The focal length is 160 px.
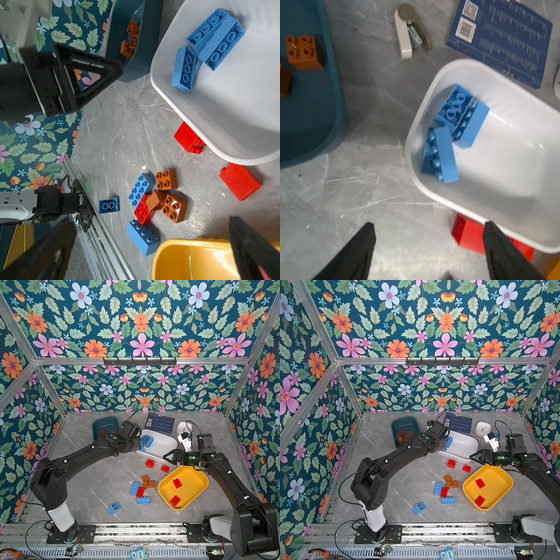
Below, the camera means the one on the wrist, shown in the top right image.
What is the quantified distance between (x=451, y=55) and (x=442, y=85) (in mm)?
87

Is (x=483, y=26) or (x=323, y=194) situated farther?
(x=483, y=26)

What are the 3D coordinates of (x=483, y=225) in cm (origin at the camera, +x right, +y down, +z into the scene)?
(8.5, 10.8, 20.4)

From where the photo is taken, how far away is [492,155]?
24.6 centimetres

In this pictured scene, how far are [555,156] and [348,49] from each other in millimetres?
358

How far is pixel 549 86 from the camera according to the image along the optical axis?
0.281 m

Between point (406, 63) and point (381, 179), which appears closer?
point (381, 179)

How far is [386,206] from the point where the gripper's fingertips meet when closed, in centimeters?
14.1

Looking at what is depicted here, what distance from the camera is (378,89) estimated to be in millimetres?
237

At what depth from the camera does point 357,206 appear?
8.49 inches

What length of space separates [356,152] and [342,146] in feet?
0.064

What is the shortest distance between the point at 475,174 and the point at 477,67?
14.4cm

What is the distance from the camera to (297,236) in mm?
204

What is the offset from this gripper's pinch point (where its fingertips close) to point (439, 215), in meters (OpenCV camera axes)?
(0.022, 0.052, 0.133)

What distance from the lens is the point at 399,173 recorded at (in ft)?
0.746

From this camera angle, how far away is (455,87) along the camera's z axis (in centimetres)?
22.5

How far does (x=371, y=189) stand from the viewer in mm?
220

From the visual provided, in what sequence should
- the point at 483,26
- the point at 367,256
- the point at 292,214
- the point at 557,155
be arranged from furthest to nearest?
the point at 483,26 → the point at 557,155 → the point at 292,214 → the point at 367,256

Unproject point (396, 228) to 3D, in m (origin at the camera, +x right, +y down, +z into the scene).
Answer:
(-0.032, 0.114, 0.218)

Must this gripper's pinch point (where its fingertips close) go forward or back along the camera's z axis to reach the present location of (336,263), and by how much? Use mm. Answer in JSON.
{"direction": "back", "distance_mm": 28}

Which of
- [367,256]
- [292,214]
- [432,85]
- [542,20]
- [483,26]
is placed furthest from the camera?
[542,20]

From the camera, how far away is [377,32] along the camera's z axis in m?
0.247

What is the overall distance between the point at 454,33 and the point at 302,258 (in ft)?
1.188

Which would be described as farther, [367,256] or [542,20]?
[542,20]

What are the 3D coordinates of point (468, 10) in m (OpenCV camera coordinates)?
(0.082, -0.206, 0.260)

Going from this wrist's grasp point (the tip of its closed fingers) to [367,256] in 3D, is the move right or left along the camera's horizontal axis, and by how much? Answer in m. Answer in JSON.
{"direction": "left", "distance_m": 0.034}

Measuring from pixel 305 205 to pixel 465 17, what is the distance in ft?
1.157
